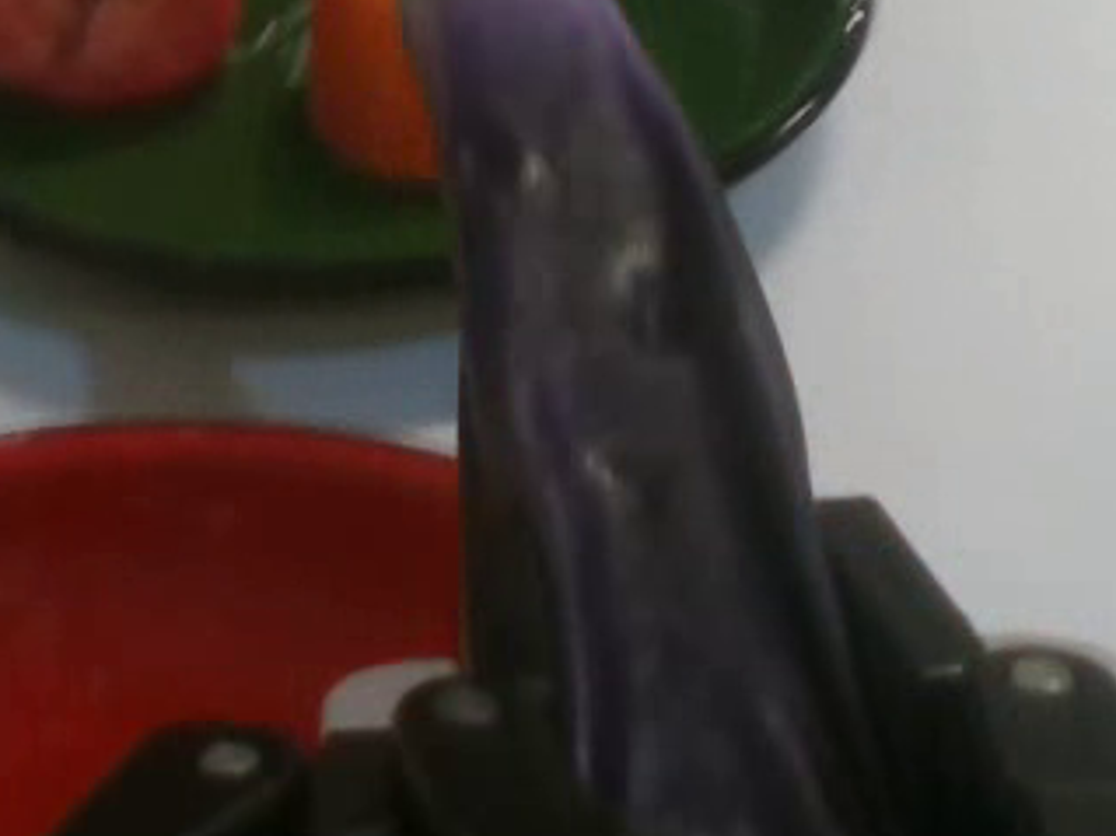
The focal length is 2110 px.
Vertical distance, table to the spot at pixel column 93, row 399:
0.00 m
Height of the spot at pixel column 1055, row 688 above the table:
0.16 m
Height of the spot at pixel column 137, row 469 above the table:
0.03 m
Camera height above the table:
0.27 m
